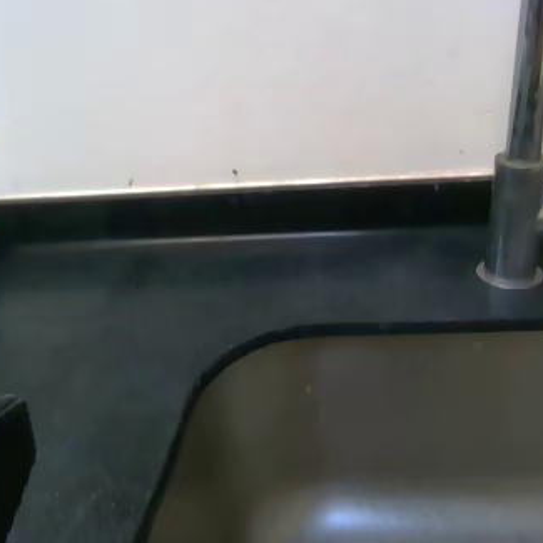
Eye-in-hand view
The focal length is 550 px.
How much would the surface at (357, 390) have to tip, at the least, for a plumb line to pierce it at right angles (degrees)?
80
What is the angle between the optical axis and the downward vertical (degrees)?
58
